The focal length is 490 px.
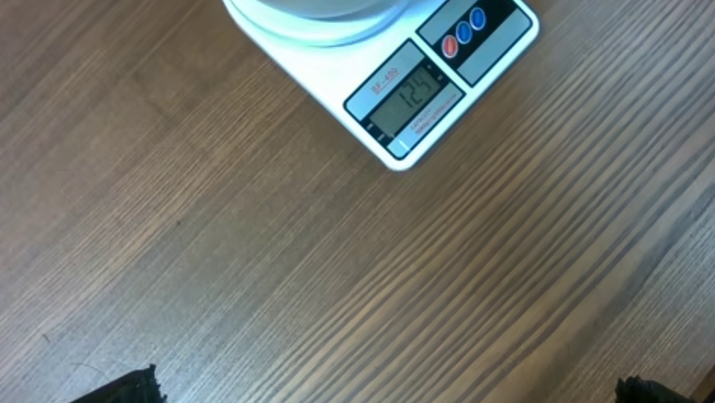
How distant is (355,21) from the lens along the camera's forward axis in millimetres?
325

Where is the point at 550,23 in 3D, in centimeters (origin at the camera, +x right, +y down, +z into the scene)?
(14.3, -13.2, 35.8)

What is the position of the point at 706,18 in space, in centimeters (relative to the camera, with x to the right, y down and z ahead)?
(26.4, -13.9, 35.3)

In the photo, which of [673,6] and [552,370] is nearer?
[552,370]

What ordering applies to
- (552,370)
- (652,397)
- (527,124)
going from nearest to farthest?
(652,397)
(552,370)
(527,124)

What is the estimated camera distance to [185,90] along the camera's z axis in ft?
1.194

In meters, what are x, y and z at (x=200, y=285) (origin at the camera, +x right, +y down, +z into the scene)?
(-0.105, 0.058, 0.342)

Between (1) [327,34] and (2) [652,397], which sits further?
(1) [327,34]

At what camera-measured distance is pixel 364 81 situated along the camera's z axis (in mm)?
335

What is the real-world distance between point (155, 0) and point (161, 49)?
3.7cm

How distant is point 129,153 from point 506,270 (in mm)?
275

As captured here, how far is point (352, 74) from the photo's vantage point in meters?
0.335

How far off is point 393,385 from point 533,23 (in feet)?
0.885

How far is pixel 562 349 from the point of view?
1.058ft

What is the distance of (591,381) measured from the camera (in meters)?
0.318

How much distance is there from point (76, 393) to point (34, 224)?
11.8 cm

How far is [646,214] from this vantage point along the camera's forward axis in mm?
333

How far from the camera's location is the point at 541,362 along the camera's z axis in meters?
0.322

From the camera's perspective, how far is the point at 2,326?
34.5cm

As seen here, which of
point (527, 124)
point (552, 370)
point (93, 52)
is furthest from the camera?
point (93, 52)

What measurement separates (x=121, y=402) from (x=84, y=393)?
0.302 meters

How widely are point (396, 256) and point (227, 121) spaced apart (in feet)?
0.497

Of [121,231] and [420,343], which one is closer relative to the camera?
[420,343]
